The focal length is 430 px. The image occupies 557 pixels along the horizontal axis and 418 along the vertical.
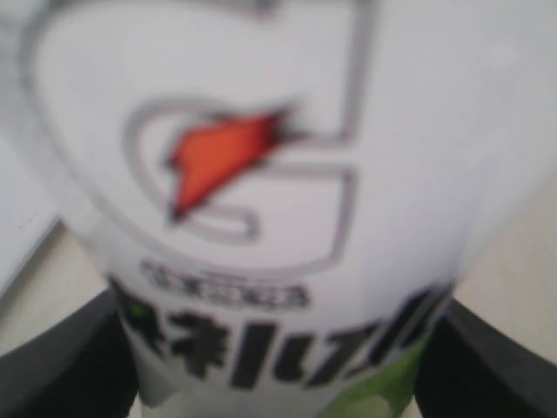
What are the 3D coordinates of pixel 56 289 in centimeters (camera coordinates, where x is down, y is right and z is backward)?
(3.6, -8.0, -15.6)

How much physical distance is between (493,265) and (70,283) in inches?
6.31

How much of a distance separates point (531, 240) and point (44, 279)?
0.19 meters

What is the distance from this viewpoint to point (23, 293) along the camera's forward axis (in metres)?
0.15

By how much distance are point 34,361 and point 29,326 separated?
98mm

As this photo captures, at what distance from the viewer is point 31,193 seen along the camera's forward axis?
0.19 meters

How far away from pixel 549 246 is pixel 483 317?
4.9 centimetres

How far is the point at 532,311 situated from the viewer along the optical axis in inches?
6.11

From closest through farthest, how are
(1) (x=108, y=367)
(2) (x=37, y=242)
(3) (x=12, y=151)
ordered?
(1) (x=108, y=367), (2) (x=37, y=242), (3) (x=12, y=151)

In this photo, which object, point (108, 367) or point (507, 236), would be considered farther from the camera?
point (507, 236)

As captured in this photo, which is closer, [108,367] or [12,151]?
[108,367]

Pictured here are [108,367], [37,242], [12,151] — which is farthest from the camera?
[12,151]

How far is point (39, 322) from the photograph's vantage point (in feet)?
0.48

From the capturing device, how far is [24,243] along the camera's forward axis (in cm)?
16.5

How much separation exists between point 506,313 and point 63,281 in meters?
0.16

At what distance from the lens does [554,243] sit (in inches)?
6.93

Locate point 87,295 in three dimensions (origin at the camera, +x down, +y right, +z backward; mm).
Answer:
(38, -68, -155)

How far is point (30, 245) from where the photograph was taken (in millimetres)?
164

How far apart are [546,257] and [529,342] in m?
0.04

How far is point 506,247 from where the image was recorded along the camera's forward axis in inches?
6.84

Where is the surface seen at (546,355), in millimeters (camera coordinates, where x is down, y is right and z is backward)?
(56, 90, -145)

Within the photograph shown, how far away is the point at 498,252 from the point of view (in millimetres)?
172
